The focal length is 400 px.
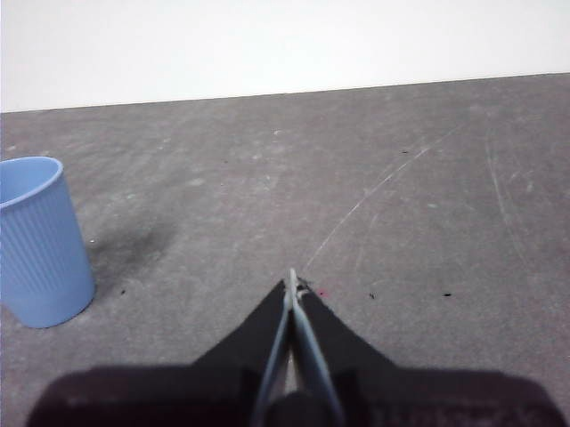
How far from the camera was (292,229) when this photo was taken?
373 millimetres

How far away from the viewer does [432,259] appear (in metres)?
0.32

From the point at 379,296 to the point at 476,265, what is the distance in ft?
0.27

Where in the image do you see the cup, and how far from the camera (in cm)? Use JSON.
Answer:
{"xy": [39, 241], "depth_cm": 25.6}

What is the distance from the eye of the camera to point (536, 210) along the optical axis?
1.179 feet

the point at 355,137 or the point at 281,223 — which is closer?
the point at 281,223

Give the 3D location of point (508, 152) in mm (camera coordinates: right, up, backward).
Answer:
(245, 68, -457)

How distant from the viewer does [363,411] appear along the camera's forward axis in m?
0.06

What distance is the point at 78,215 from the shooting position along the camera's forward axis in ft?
1.41

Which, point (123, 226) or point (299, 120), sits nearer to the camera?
point (123, 226)

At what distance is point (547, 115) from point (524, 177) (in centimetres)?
19.0

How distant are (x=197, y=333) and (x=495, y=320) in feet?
0.65

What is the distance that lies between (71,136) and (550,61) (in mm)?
793

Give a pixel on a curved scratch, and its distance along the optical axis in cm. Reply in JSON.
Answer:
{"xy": [385, 180], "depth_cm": 43.2}

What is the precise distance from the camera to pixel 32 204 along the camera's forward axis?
9.69 inches

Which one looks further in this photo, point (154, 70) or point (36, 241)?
point (154, 70)

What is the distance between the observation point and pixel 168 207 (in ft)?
1.41

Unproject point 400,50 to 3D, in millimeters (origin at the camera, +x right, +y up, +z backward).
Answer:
(182, 274, -680)

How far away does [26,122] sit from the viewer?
0.73 metres
